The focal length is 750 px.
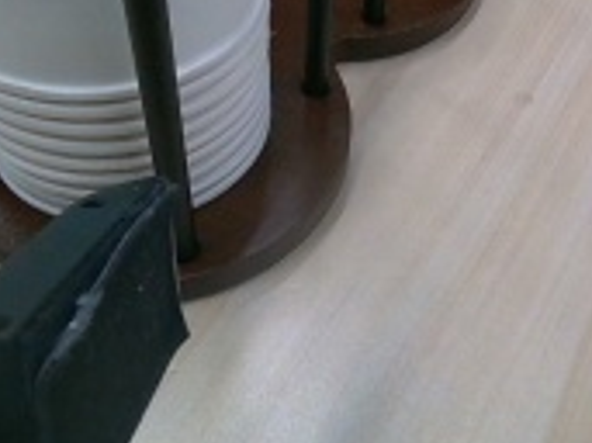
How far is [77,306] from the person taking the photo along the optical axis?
77mm

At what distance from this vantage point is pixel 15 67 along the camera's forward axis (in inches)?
5.96

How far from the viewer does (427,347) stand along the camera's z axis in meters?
0.182

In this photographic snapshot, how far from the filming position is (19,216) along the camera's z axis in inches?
7.49

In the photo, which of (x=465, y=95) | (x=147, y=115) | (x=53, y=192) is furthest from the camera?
(x=465, y=95)

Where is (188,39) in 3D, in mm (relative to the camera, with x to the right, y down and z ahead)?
(-21, -37, 152)

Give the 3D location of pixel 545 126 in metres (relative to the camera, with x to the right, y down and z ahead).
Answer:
(0.077, -0.029, 0.225)

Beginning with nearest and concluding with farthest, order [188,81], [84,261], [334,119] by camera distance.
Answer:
1. [84,261]
2. [188,81]
3. [334,119]

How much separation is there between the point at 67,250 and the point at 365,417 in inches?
4.21

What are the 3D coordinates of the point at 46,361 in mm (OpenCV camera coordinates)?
(-22, 12, 71)

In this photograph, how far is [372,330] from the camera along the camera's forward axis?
18.5 cm

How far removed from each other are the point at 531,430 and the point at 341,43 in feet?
0.418

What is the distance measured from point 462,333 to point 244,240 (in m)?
0.058

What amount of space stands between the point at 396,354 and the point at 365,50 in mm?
103

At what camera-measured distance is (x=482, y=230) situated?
20.2 cm

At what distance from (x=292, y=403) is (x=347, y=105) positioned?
8.6 cm

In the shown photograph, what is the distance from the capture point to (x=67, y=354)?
7.3 centimetres

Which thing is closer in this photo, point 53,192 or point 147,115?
point 147,115

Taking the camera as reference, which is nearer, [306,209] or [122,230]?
[122,230]

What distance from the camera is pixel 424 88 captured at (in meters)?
0.234

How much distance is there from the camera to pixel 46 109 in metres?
0.157

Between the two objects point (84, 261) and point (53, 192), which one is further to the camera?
point (53, 192)

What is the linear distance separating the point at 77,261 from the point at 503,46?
0.200m
